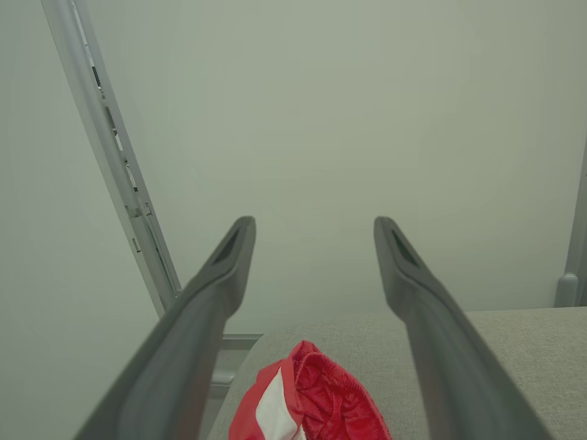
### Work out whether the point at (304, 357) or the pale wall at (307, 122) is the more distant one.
The pale wall at (307, 122) is the farther one.

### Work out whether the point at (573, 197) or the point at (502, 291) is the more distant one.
The point at (502, 291) is the farther one.

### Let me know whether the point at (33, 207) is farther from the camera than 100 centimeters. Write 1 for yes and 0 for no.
0

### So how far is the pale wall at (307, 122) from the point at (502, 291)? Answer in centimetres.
~58.3 centimeters

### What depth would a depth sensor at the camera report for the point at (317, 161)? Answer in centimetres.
The point at (317, 161) sits about 64.8 centimeters away.

